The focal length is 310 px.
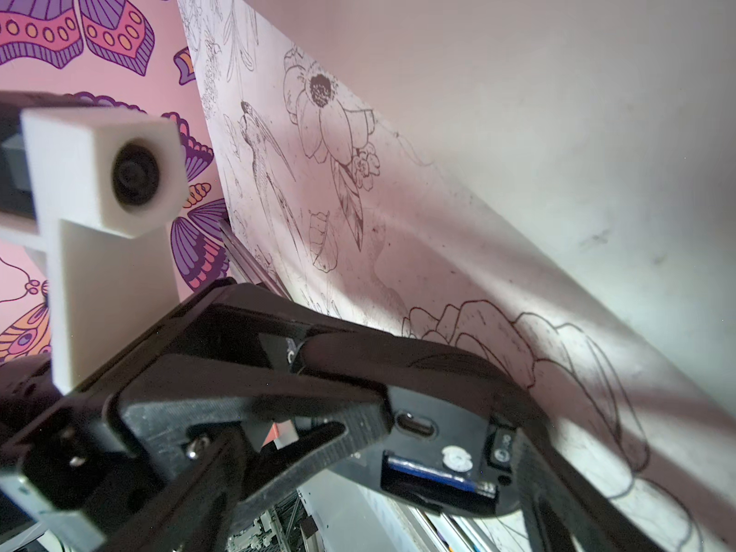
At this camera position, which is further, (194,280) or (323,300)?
(194,280)

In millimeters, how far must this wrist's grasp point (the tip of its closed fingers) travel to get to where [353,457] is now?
28

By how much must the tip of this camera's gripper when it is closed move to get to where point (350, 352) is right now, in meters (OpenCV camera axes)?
(-0.010, -0.024, 0.015)

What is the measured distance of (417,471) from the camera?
11.2 cm

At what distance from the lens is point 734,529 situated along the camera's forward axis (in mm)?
72

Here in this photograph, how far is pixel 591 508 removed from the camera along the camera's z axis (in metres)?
0.064

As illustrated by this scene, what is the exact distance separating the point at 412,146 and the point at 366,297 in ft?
0.304

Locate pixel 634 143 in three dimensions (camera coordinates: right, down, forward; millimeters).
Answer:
(54, -25, 61)

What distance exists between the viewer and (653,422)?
8.0 cm

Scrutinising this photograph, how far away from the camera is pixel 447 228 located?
120 mm

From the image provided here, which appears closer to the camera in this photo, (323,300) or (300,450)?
(300,450)

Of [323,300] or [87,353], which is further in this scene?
[323,300]

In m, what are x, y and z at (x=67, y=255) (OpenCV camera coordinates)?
(-0.091, -0.006, 0.096)

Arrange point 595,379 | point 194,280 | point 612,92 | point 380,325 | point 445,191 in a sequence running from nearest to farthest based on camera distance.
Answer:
point 612,92, point 595,379, point 445,191, point 380,325, point 194,280

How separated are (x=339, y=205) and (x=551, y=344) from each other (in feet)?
0.428

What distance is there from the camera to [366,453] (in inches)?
4.51

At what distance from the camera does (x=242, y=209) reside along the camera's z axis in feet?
1.282

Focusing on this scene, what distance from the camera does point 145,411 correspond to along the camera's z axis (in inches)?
3.76

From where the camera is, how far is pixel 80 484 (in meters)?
0.098

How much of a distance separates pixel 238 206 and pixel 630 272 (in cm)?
41.4

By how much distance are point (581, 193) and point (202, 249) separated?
0.605 m

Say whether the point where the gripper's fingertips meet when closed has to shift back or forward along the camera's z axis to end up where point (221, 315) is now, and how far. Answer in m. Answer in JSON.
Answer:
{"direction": "forward", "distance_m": 0.038}

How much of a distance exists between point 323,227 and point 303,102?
0.071 meters

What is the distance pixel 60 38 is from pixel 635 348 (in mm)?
603

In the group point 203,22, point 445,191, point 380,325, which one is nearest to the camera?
point 445,191

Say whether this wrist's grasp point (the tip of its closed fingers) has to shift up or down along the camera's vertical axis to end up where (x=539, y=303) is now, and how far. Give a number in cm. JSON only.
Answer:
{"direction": "up", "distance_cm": 4.1}

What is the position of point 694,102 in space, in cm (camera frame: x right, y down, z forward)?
(5.9, -2.9, 5.3)
